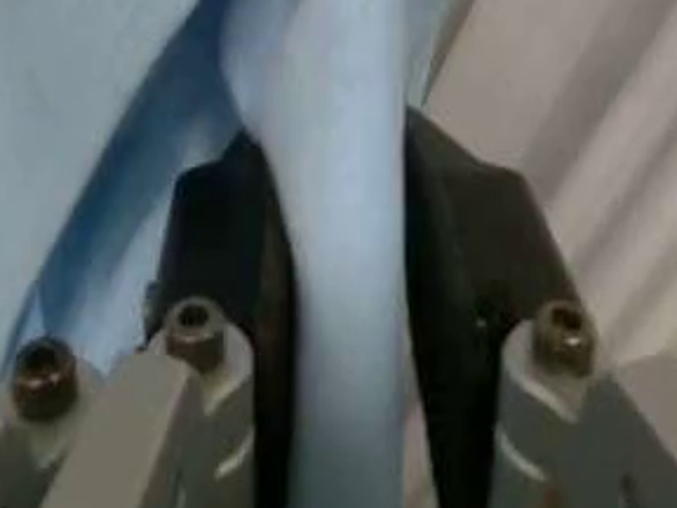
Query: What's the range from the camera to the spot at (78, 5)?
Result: 12.6 cm
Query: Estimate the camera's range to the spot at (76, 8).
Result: 12.6 cm
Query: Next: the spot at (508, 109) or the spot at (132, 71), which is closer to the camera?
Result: The spot at (132, 71)
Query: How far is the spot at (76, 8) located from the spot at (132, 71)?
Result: 1.3 cm
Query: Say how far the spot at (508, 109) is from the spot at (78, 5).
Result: 45.5 cm
